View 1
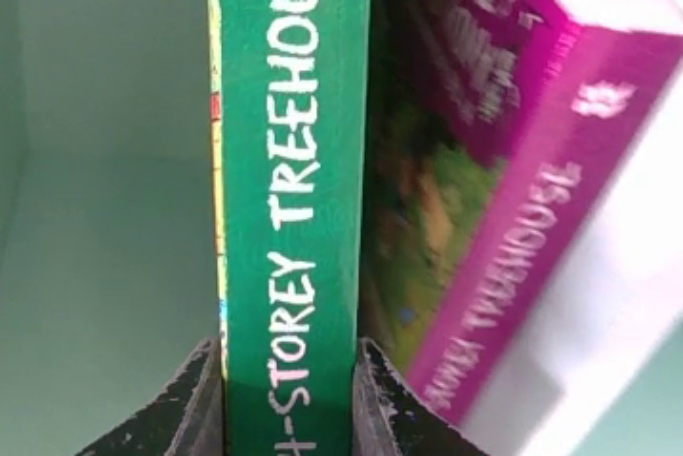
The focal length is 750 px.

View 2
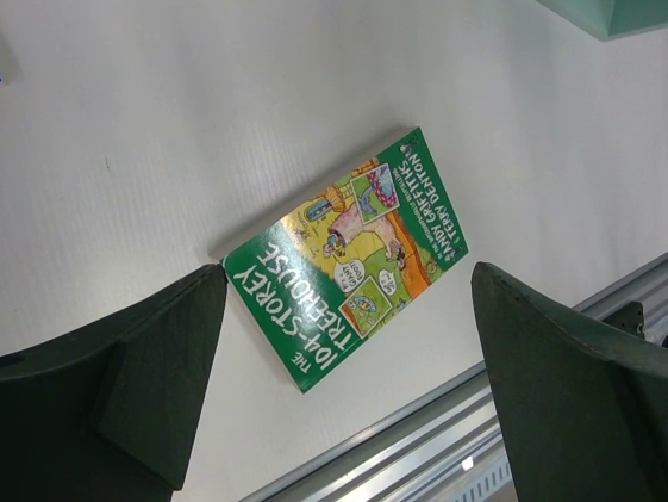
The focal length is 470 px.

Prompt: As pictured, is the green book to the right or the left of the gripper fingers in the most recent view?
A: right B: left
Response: B

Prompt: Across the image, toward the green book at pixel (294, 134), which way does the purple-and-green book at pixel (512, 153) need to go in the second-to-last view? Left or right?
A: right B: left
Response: B

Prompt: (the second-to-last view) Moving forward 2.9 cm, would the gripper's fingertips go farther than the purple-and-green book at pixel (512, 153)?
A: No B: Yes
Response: B

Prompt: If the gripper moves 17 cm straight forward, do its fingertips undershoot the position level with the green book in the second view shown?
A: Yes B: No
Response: B

